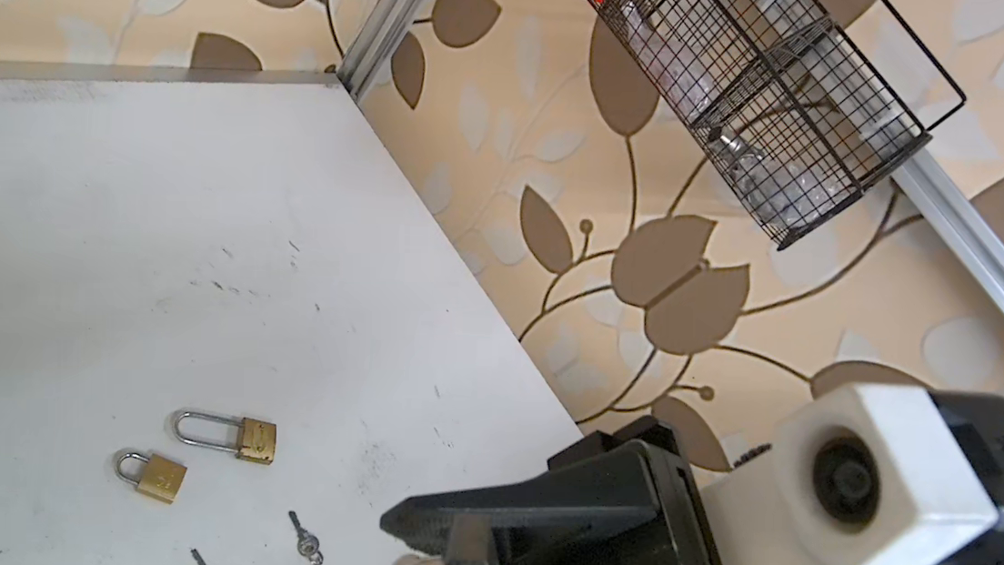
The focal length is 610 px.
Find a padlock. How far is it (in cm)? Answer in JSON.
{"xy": [254, 444], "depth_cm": 45.2}
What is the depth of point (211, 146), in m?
0.596
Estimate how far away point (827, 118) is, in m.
0.544
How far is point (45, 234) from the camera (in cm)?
44.8
